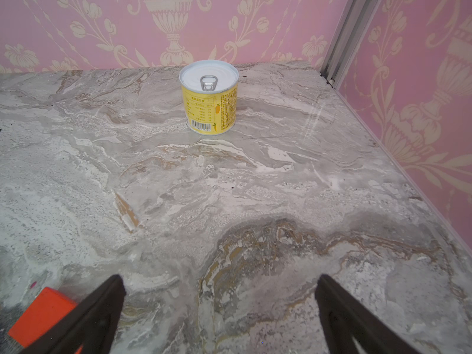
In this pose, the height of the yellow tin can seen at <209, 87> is 63 mm.
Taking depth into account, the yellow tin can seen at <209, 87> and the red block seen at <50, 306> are 231 mm apart.
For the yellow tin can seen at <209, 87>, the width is 66 mm.
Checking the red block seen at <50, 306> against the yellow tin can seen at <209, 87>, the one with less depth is the red block.
